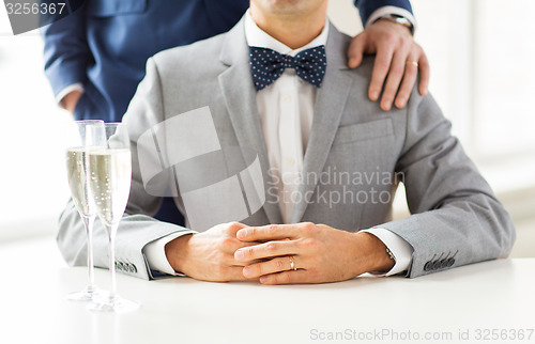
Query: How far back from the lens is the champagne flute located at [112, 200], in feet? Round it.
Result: 4ft
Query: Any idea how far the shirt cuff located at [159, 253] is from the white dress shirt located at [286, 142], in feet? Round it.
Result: 1ft
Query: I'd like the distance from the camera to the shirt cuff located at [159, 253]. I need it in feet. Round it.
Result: 4ft
